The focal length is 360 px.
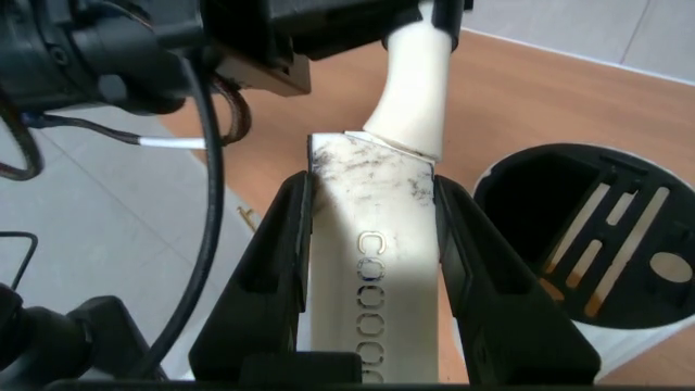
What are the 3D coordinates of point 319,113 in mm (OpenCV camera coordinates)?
(-52, -167, 733)

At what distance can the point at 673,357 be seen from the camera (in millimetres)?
353

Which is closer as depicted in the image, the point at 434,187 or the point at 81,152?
the point at 434,187

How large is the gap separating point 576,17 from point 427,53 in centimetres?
64.8

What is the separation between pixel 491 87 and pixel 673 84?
0.287m

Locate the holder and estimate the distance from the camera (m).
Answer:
[652,325], 0.198 m

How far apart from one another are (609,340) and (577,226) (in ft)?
0.256

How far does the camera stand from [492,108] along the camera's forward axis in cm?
66.0

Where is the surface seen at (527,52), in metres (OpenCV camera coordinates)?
(0.365, -0.285, 0.710)

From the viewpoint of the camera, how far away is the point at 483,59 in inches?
30.69

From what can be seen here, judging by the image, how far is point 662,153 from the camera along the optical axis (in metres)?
0.523

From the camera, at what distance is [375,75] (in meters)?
0.799

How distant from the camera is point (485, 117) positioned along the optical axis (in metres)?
0.643

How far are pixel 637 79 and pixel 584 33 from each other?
11.9 centimetres

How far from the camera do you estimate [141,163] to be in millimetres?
918

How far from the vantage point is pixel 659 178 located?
0.255m

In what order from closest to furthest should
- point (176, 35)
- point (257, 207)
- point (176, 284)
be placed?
point (176, 35)
point (257, 207)
point (176, 284)

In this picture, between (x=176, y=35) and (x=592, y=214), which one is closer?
(x=176, y=35)
